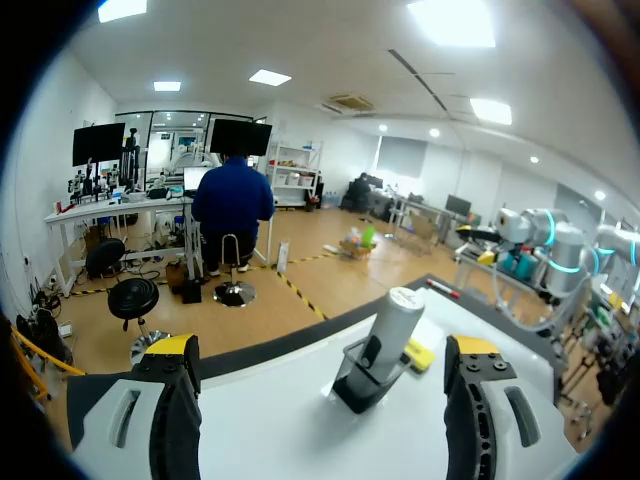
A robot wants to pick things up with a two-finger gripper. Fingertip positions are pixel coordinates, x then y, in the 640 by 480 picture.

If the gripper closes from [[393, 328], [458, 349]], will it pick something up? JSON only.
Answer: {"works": false, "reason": "finger_hits_object"}

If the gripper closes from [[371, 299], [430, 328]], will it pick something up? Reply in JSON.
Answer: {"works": true}

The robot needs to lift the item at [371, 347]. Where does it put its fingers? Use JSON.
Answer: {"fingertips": [[372, 303], [424, 326]]}

